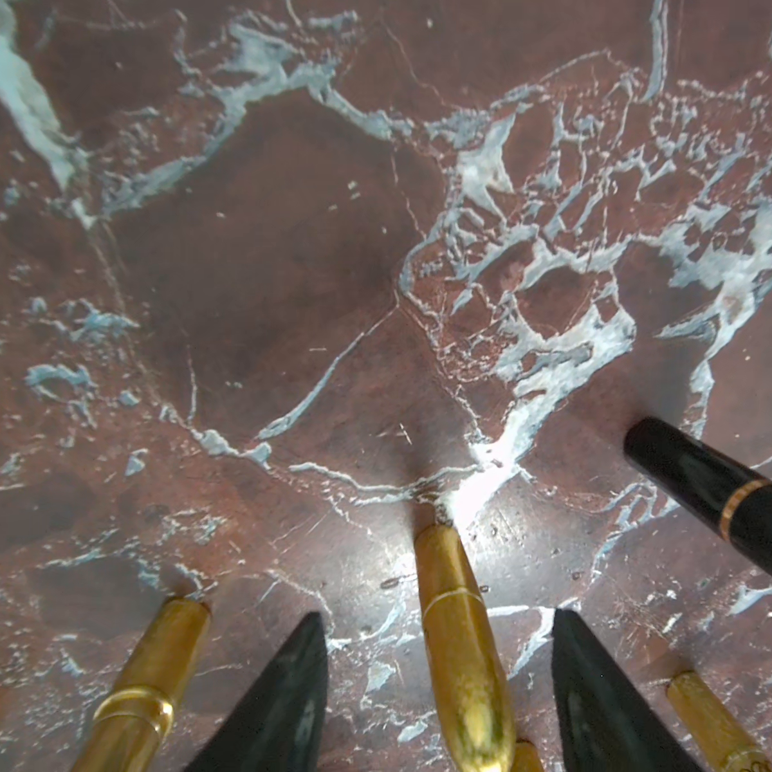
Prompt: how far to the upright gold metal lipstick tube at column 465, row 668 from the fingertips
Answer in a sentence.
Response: The straight-line distance between the gripper tips and the upright gold metal lipstick tube at column 465, row 668 is 1.8 centimetres.

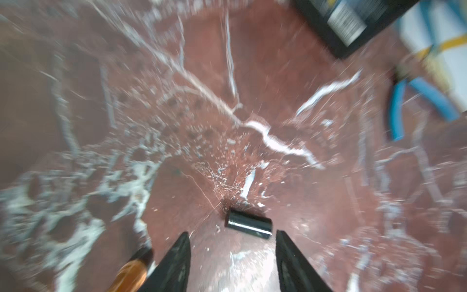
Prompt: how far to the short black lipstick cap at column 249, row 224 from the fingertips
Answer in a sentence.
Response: The straight-line distance between the gripper tips and the short black lipstick cap at column 249, row 224 is 8.4 centimetres.

